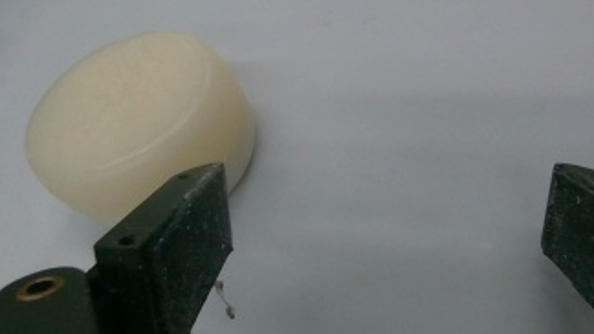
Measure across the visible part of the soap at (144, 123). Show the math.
Actual span ≈ 6.4 cm
Edges: (29, 156), (244, 96)
Apparent span = √((244 - 29)² + (156 - 96)²) = 223 px
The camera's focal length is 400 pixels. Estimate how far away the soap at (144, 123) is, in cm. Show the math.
Distance from the camera = focal length · actual span / apparent span = 400 · 6.4 / 223 = 11.5 cm
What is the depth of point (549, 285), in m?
0.101
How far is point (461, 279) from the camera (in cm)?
10.6
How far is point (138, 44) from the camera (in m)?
0.131
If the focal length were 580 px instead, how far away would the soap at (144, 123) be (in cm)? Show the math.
Distance from the camera = focal length · actual span / apparent span = 580 · 6.4 / 223 = 16.6 cm
